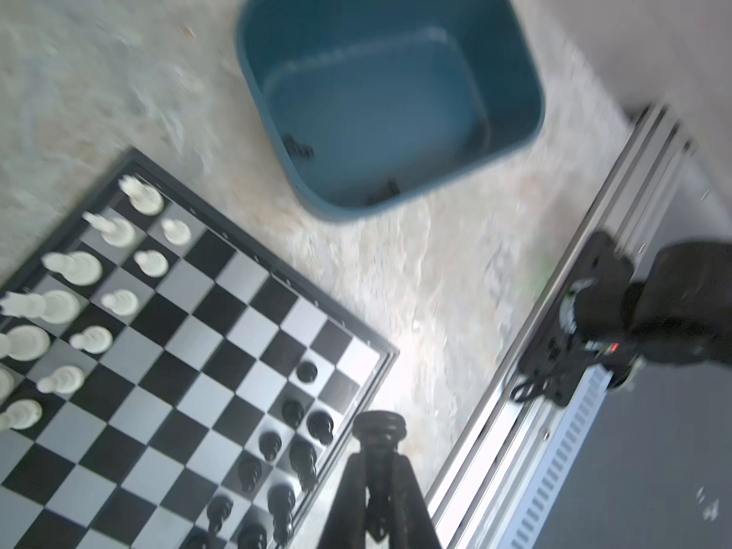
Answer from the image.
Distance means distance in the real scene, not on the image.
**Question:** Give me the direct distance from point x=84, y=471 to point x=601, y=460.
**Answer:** around 49.0 cm

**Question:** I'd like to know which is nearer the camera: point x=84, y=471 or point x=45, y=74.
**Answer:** point x=84, y=471

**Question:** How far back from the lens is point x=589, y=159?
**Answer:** around 38.9 cm

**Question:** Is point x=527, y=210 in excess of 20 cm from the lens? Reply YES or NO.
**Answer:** YES

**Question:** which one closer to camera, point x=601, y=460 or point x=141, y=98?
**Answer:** point x=141, y=98

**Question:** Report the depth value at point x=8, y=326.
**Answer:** around 19.5 cm

